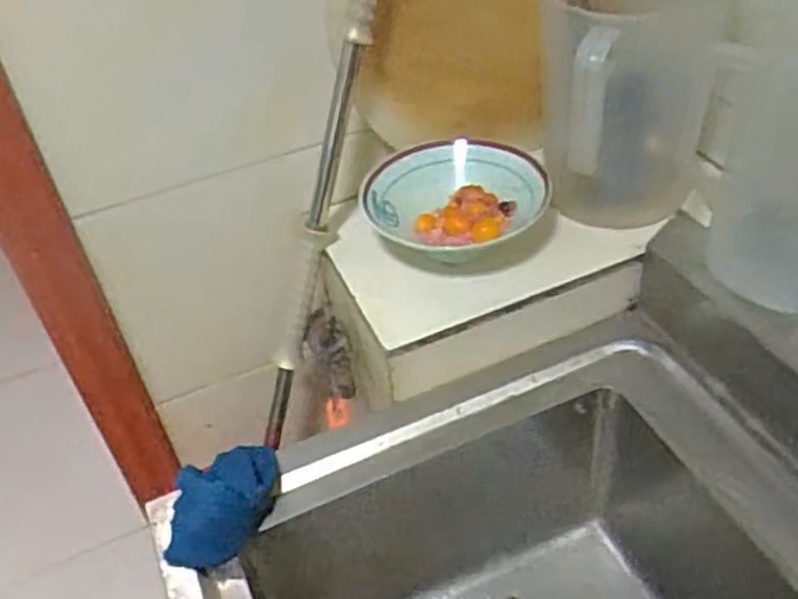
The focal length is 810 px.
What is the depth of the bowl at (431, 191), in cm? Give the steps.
Endpoints: (359, 199), (550, 199)
Real span ≈ 21.5 cm
Span in the image = 550 - 359 = 191 px
Depth = focal length · real span / span in the image = 810 · 21.5 / 191 = 91.2 cm
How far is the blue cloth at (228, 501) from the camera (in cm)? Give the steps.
Endpoints: (221, 452), (221, 565)
Real span ≈ 10.5 cm
Span in the image = 565 - 452 = 113 px
Depth = focal length · real span / span in the image = 810 · 10.5 / 113 = 75.3 cm
